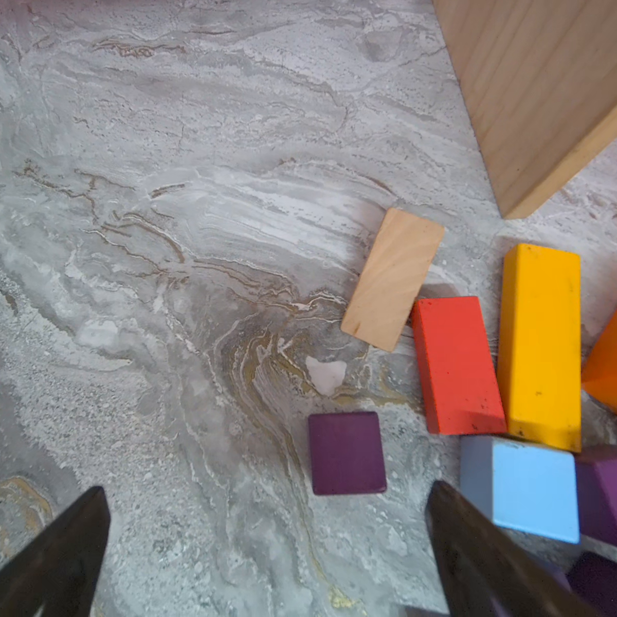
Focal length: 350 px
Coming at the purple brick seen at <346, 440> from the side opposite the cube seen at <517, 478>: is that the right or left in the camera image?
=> left
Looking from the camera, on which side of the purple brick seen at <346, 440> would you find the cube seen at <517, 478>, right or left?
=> right
